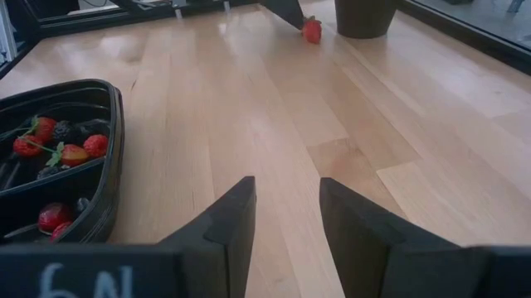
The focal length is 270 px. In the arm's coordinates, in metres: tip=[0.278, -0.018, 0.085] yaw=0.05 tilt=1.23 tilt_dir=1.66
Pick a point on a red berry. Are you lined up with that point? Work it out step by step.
Red berry: at (25, 149)
Where the gripper would land if lowered vertically: (298, 290)
Error right in the image ≈ -0.267 m
Error up in the image ≈ 0.135 m
Image right, in the arm's axes = (cos(yaw), sin(yaw)) = (cos(0.05), sin(0.05)) = (0.999, 0.050)
Image up, in the arm's axes = (-sin(yaw), cos(yaw)) = (-0.050, 0.999)
Move = error right · image right + error up · image up = -0.267 · (0.999, 0.050) + 0.135 · (-0.050, 0.999) = (-0.273, 0.122) m
New position = tip + move = (0.278, -0.018) + (-0.273, 0.122) = (0.005, 0.104) m
Length of the move = √((-0.273)² + 0.122²) = 0.299 m
Lined up (within 0.02 m)? 0.299 ≥ 0.02, so no
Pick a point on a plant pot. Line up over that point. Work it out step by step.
Plant pot: at (363, 16)
Where the gripper would land if lowered vertically: (298, 290)
Error right in the image ≈ 0.131 m
Error up in the image ≈ 0.362 m
Image right, in the arm's axes = (cos(yaw), sin(yaw)) = (cos(0.05), sin(0.05)) = (0.999, 0.050)
Image up, in the arm's axes = (-sin(yaw), cos(yaw)) = (-0.050, 0.999)
Move = error right · image right + error up · image up = 0.131 · (0.999, 0.050) + 0.362 · (-0.050, 0.999) = (0.113, 0.368) m
New position = tip + move = (0.278, -0.018) + (0.113, 0.368) = (0.391, 0.350) m
Length of the move = √(0.113² + 0.368²) = 0.385 m
Lined up already (within 0.02 m)? 0.385 ≥ 0.02, so no
